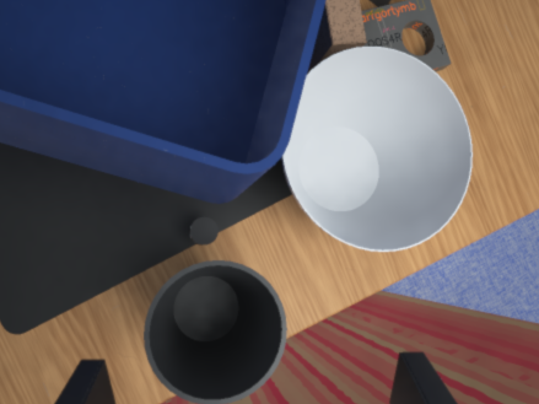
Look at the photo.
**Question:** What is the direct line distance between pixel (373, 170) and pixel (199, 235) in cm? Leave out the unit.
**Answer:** 17

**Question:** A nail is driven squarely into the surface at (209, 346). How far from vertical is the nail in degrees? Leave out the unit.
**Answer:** 81

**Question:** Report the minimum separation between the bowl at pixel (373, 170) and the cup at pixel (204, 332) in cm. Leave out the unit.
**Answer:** 5

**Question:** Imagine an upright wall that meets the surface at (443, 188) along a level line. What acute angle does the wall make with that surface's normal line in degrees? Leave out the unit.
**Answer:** 70

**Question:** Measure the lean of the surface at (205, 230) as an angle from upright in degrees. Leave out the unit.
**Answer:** 90

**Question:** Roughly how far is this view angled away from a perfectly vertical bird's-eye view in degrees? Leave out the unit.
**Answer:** 15

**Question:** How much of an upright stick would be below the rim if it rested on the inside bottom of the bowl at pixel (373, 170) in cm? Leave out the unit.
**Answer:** 7

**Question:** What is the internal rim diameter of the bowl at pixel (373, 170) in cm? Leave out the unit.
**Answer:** 14

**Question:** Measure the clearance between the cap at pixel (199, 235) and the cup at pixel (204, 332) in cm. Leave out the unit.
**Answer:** 2

